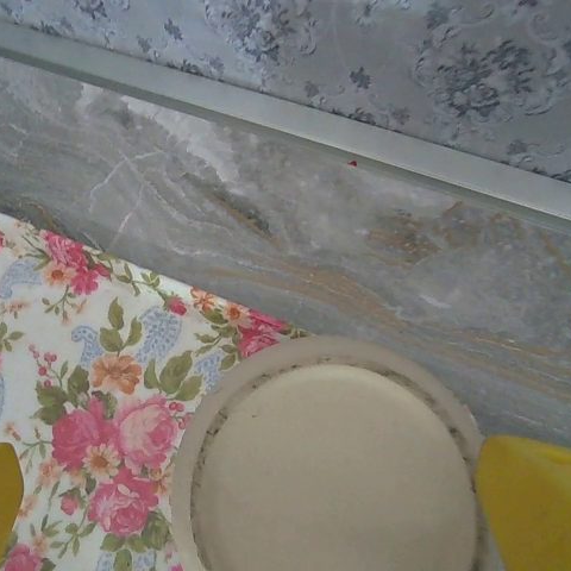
Query: What is the full left/right, up/down, forward/back move of the jaws toward the upside-down cream ceramic mug at (338, 477)? Roughly is fine.
Result: right 21 millimetres, down 14 millimetres, forward 9 millimetres
Query: How far is the floral rectangular tray at (6, 322) displaced sideways from the gripper fingers? Roughly is fine.
Result: left 124 millimetres
Query: Project the fingertip-to-floral rectangular tray at (6, 322) vector onto the approach axis: how long is it? Roughly is fine.
Result: approx. 140 millimetres
